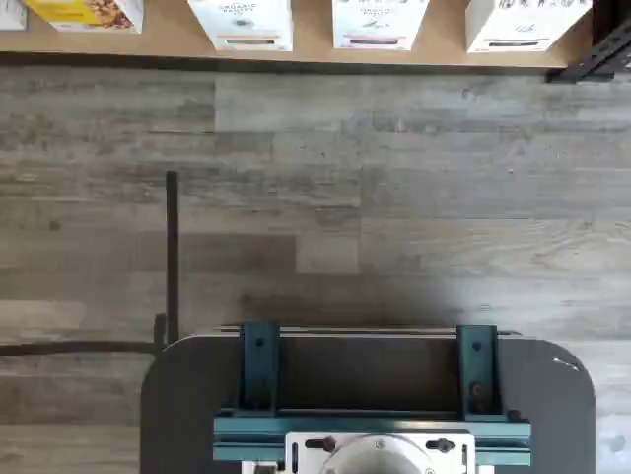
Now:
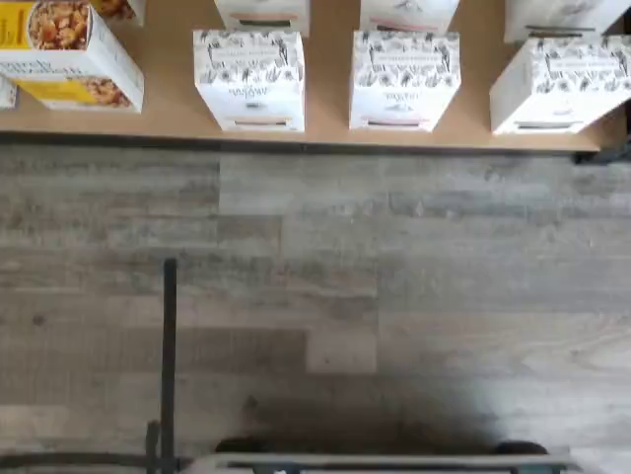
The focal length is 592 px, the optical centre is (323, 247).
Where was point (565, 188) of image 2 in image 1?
[536, 104]
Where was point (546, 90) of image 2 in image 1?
[507, 5]
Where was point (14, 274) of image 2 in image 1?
[31, 184]
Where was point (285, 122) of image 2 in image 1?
[273, 41]
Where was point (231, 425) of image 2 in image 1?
[229, 318]
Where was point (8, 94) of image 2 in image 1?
[19, 15]
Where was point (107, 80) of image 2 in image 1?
[110, 1]
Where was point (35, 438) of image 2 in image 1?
[56, 330]
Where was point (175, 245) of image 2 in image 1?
[175, 159]
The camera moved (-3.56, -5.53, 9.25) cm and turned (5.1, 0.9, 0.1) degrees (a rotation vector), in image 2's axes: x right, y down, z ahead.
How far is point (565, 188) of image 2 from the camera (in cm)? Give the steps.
In image 1: (536, 104)
Lens distortion: small
Without the rotation = (536, 104) rotated by (-5.1, -0.9, -0.1) degrees = (522, 159)
Shift in x = 522 - 565 = -43 px
Pixels from centre = 522 - 323 = 199 px
Depth = (focal length × move right - pixels from centre × move ahead) / shift = (592 × (-3.56) - 199 × 9.25) / (-43) = (-2107.52 - 1840.75) / (-43) = -3948.27 / (-43) = 91.8 cm
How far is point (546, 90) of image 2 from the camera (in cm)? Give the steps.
In image 1: (507, 5)
Lens distortion: small
Without the rotation = (507, 5) rotated by (-5.1, -0.9, -0.1) degrees = (491, 65)
Shift in x = 491 - 546 = -55 px
Pixels from centre = 491 - 323 = 168 px
Depth = (focal length × move right - pixels from centre × move ahead) / shift = (592 × (-3.56) - 168 × 9.25) / (-55) = (-2107.52 - 1554) / (-55) = -3661.52 / (-55) = 66.6 cm
